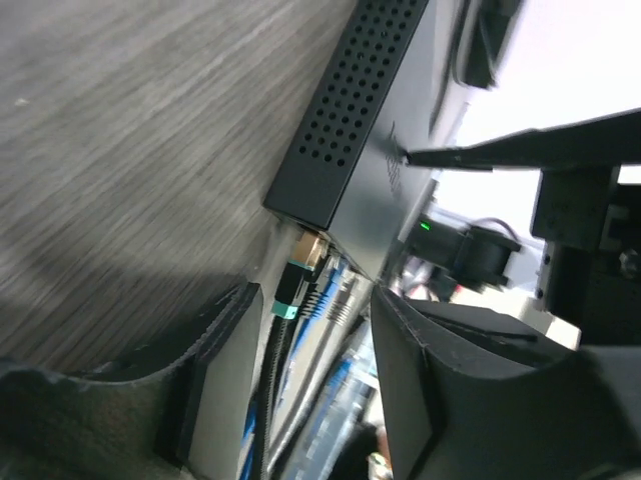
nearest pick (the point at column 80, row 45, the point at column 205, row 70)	The point at column 80, row 45.
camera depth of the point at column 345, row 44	0.142 m.
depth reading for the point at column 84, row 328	0.084 m.
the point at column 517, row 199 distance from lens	0.803 m.
